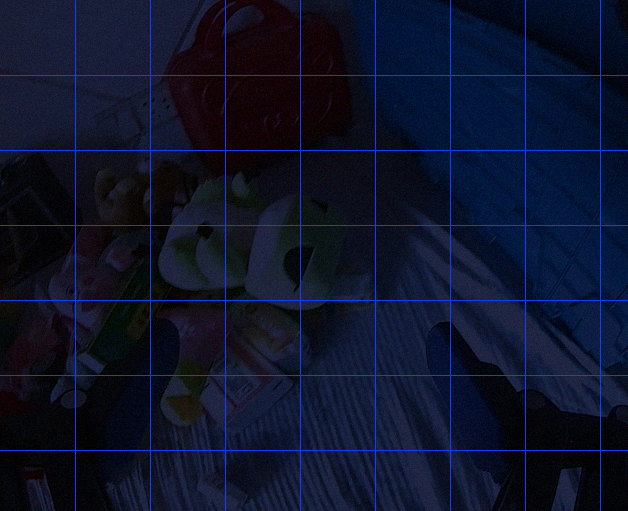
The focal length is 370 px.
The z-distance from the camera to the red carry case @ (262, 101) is 54.7cm.
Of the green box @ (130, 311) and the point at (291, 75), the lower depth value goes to the green box @ (130, 311).
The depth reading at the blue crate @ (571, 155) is 23.3cm.
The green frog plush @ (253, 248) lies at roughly 36.9cm from the camera.
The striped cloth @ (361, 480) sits 33.9cm from the camera.
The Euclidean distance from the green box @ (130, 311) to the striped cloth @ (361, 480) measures 32.0cm.
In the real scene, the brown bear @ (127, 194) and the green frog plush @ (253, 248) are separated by 24.4cm, point to point.
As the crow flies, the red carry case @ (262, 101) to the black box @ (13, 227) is 49.8cm.
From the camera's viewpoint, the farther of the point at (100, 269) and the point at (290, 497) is the point at (100, 269).
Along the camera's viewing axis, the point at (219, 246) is 34.9cm out.
